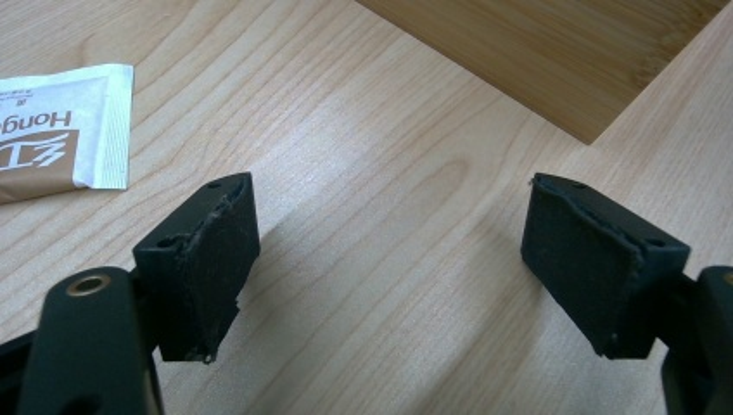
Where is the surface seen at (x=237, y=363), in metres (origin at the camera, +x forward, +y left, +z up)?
(0.090, 0.031, -0.038)

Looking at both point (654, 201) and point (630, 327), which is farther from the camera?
point (654, 201)

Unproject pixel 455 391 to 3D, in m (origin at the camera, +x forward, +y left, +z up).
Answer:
(0.088, -0.021, -0.043)

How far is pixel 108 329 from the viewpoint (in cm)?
5.3

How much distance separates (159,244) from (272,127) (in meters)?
0.064

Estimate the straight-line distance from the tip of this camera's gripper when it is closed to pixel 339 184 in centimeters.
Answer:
1.3

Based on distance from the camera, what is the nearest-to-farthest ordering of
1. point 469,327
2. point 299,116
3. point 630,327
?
1. point 630,327
2. point 469,327
3. point 299,116

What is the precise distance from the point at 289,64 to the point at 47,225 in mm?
87

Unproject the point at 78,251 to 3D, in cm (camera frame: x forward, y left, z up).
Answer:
(10.1, 7.9, -1.2)

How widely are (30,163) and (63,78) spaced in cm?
3.8

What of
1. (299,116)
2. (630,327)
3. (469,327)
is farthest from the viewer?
(299,116)

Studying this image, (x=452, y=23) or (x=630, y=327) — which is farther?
(x=452, y=23)

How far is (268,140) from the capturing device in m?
0.117

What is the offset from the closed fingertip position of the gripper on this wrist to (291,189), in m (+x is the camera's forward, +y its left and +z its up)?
(0.002, 0.027, 0.001)

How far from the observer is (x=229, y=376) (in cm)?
8.9

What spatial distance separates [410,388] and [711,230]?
9.8 cm

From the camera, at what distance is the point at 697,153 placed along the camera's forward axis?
0.119 meters

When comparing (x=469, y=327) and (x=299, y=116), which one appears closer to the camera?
(x=469, y=327)

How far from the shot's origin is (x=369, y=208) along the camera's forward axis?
0.352 ft

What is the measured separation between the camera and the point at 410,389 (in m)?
0.088

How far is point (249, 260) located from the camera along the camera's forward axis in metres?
0.093

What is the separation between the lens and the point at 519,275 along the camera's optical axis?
0.329ft

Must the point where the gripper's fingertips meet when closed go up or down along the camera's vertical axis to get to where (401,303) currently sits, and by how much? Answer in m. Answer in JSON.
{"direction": "down", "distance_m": 0.029}

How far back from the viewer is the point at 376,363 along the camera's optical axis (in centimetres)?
9.1

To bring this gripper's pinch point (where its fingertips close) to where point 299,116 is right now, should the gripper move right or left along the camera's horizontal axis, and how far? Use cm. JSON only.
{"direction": "left", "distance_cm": 2.6}
